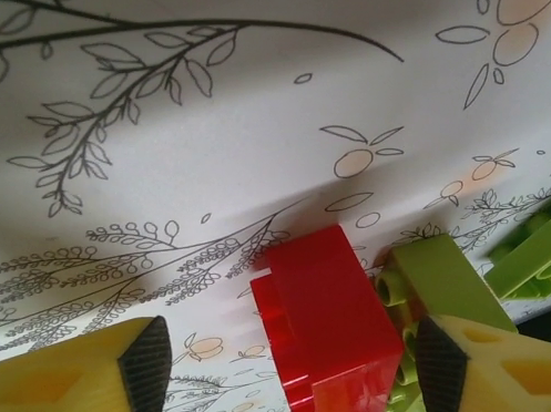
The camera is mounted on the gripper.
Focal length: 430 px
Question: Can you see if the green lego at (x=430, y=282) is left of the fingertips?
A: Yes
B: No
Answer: B

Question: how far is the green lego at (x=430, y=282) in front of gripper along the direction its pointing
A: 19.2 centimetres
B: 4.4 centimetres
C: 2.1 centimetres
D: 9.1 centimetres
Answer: C

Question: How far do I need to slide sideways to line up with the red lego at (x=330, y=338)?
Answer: right by 0.7 centimetres

